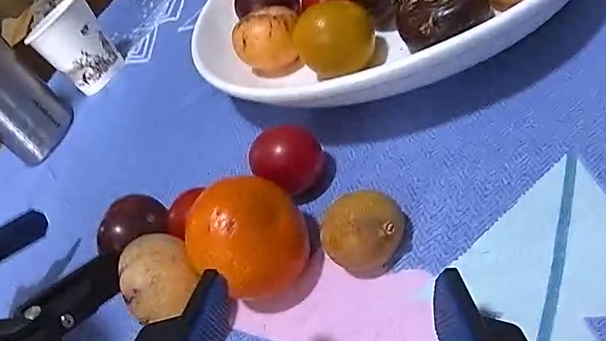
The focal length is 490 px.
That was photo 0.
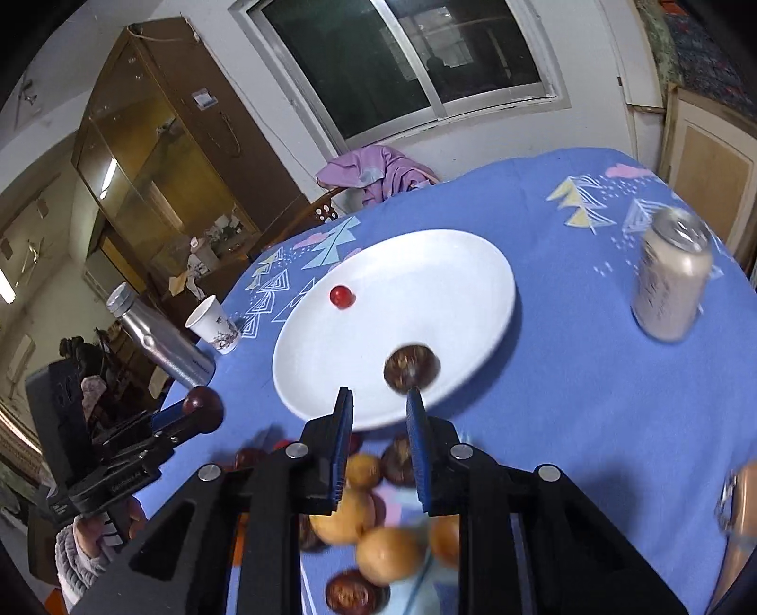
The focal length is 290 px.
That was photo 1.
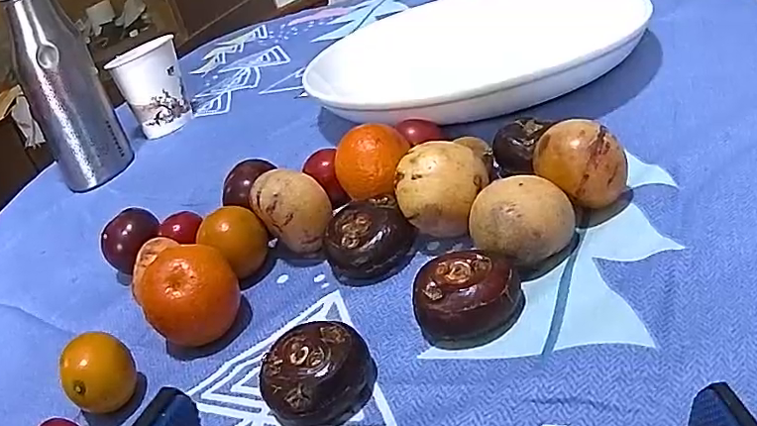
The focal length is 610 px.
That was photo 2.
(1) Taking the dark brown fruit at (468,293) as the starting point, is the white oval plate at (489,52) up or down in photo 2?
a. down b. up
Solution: b
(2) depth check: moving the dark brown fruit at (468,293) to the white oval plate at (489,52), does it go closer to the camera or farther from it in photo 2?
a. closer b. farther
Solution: b
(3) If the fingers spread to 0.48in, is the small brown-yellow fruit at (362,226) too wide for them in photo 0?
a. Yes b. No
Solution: a
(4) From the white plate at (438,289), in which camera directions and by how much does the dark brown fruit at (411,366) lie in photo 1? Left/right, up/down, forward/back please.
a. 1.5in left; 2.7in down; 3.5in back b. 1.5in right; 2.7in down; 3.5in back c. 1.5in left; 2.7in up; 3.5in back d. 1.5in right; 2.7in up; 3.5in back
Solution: a
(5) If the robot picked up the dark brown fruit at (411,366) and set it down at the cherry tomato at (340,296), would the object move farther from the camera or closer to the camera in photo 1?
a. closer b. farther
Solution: b
